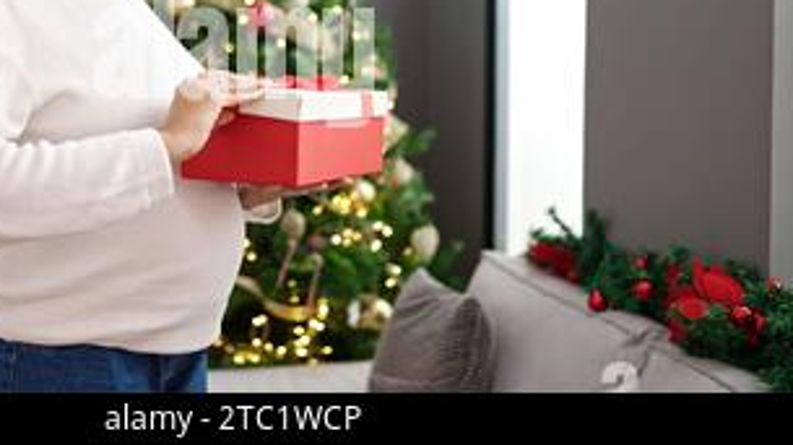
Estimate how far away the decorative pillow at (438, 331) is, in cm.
237.7
